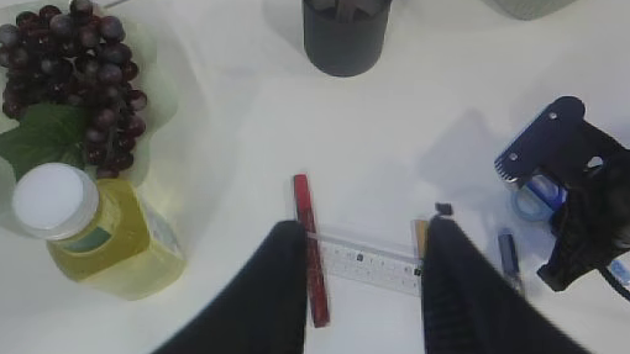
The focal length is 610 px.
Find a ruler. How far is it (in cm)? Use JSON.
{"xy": [361, 263], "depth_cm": 52.6}
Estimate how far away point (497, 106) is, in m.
0.597
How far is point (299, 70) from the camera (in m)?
0.602
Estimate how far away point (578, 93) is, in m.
0.608
